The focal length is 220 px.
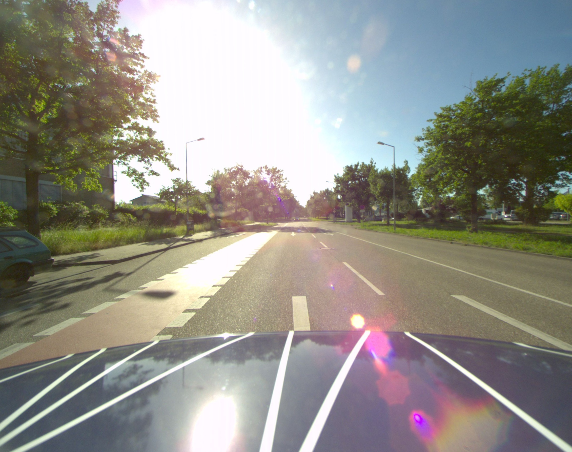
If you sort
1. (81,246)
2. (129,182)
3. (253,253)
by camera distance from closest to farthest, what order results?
(253,253), (81,246), (129,182)

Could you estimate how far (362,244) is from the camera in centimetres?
1296

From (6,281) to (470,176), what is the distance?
19753 mm

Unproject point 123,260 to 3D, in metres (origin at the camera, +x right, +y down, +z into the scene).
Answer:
(-6.47, 1.37, 9.23)

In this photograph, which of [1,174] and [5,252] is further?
[1,174]

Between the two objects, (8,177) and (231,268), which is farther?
(8,177)

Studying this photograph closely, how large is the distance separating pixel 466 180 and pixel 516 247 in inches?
291

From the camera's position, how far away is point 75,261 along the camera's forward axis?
354 inches

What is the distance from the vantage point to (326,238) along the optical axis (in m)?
16.4

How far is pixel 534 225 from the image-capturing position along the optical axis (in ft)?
61.5

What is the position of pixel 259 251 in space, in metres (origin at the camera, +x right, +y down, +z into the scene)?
(-1.25, 1.22, 11.07)

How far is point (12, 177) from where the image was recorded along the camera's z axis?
16.6 meters

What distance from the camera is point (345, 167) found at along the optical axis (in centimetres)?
3846

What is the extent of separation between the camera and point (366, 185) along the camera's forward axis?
34.9 meters

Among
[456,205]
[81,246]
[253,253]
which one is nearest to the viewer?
[253,253]

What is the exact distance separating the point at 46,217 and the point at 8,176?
5.06 meters

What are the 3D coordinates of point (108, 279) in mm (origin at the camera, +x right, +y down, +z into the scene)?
(-5265, 1577, 6897)

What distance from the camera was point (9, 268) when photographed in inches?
219

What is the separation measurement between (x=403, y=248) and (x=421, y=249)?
2.72 feet

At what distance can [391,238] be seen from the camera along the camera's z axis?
16.7 m

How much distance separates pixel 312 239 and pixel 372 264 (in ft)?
26.2

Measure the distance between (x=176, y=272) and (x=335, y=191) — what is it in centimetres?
3318

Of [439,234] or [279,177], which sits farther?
[279,177]
